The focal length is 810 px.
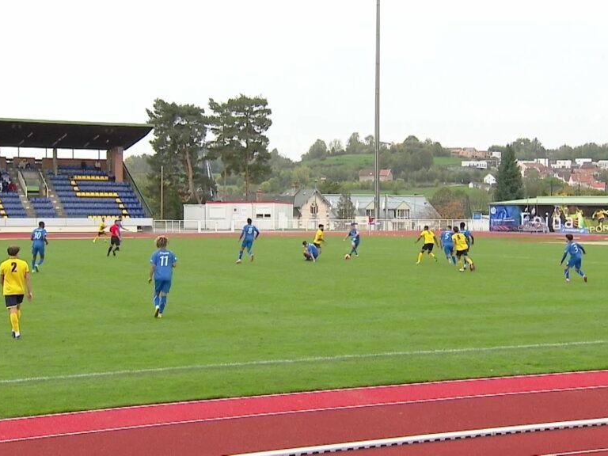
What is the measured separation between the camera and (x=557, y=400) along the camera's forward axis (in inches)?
367

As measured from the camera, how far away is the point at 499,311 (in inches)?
652

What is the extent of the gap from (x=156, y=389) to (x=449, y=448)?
384 centimetres

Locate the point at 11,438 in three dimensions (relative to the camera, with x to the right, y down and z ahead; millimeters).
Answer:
(-2856, 2061, 7931)

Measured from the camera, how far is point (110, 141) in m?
71.4

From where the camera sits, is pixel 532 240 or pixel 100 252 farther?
pixel 532 240

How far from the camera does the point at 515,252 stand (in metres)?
36.6

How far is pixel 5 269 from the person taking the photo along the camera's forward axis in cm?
1299

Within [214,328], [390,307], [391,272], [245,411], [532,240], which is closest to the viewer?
[245,411]

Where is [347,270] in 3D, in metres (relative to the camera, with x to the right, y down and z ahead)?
(1.40, 1.37, 26.09)

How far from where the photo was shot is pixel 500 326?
14.7 metres

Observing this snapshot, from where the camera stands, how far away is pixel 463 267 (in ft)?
87.8

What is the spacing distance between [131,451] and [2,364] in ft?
15.0

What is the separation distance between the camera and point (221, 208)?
2822 inches

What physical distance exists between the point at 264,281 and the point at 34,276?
6.83 m

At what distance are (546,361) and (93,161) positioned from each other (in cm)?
6817

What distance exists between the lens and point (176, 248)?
4024cm

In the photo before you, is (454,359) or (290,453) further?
(454,359)

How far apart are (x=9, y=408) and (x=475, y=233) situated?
61719mm

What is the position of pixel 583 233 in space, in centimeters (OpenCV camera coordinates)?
(2258, 48, 6453)

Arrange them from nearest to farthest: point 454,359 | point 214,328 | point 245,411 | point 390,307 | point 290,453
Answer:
point 290,453 → point 245,411 → point 454,359 → point 214,328 → point 390,307

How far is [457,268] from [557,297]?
7859 millimetres

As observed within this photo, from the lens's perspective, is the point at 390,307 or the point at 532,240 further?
the point at 532,240
